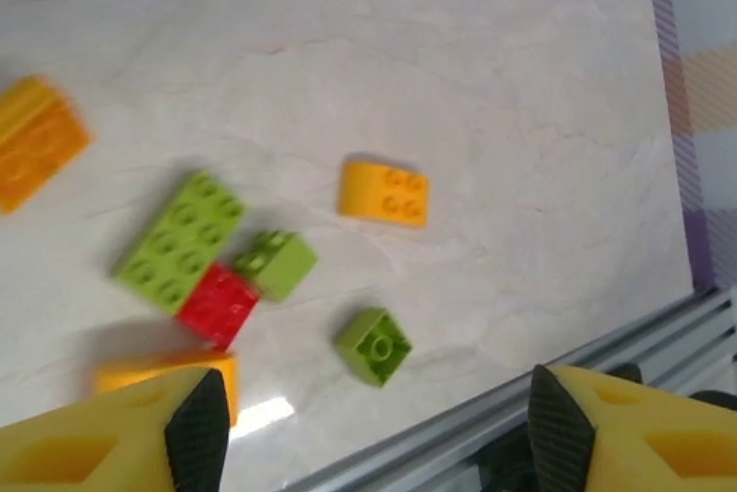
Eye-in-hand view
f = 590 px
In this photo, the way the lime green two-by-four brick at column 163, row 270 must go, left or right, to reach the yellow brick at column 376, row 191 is right.
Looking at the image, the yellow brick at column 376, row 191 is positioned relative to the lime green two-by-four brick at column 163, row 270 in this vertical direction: up.
